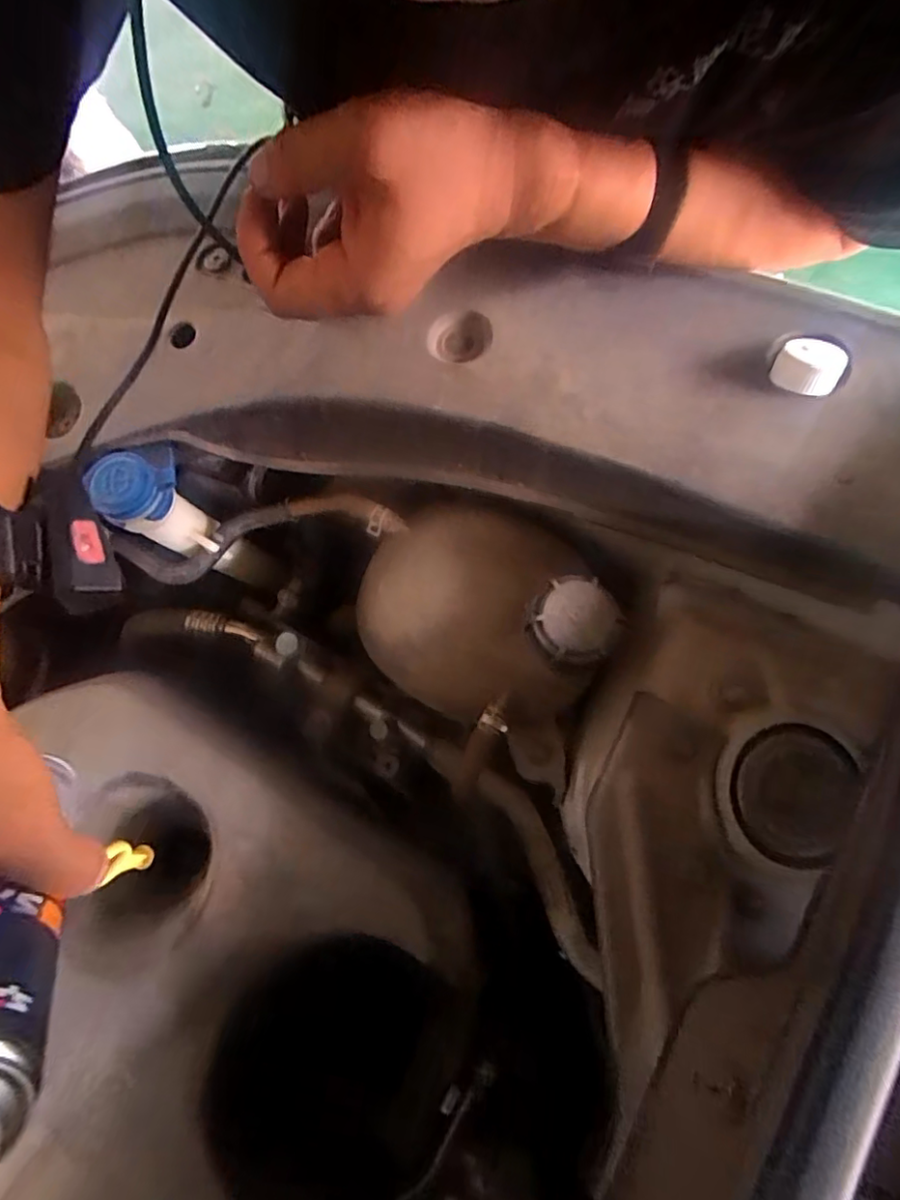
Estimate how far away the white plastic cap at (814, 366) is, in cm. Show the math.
Endpoints: (769, 367), (849, 366)
Real size ≈ 4.4 cm
Apparent size = sqrt((849 - 769)^2 + (367 - 366)^2) = 80 px
Focal length ≈ 570 px
Depth = focal length * real size / apparent size = 570 * 4.4 / 80 = 31.4 cm
